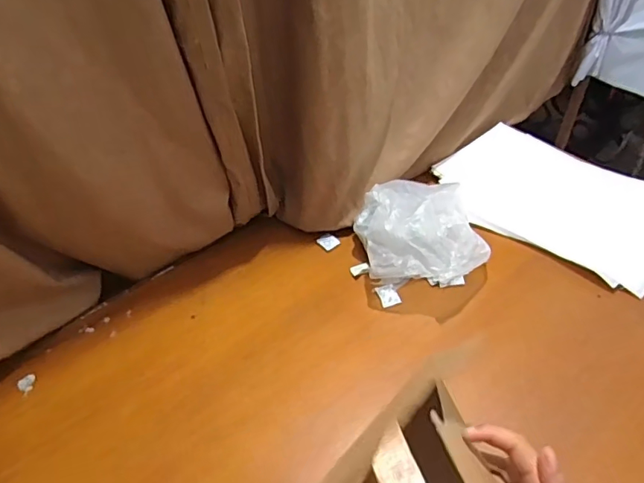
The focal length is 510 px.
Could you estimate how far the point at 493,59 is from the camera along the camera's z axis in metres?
0.932

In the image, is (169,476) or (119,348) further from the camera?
(119,348)

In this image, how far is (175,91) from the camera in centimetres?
65.1

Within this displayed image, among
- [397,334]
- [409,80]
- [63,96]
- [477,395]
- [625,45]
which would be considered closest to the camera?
[63,96]

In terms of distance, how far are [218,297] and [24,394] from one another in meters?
0.299

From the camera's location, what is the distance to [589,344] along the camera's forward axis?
0.699 metres

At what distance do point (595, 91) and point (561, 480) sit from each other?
170.1cm

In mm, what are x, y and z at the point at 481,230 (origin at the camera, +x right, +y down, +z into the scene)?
(271, -19, 865)

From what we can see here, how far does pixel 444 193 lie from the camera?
2.493ft

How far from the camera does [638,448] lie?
60.6cm

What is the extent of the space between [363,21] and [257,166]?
255mm

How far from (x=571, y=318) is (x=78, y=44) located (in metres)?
0.721

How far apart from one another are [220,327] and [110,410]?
186 mm

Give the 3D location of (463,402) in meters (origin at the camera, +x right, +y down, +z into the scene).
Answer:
(0.185, 0.212, 0.666)

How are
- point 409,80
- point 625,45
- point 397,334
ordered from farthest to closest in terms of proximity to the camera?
point 625,45
point 409,80
point 397,334

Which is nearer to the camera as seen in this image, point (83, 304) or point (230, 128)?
point (230, 128)

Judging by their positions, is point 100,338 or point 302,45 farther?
point 100,338

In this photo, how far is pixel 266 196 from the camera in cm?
84.0

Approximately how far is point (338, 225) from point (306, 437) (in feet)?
1.192

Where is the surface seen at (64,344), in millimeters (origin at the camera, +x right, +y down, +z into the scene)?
(-392, 156, 784)

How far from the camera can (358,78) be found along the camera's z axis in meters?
0.718

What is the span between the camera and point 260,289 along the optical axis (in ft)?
2.732

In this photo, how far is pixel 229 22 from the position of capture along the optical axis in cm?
60.5
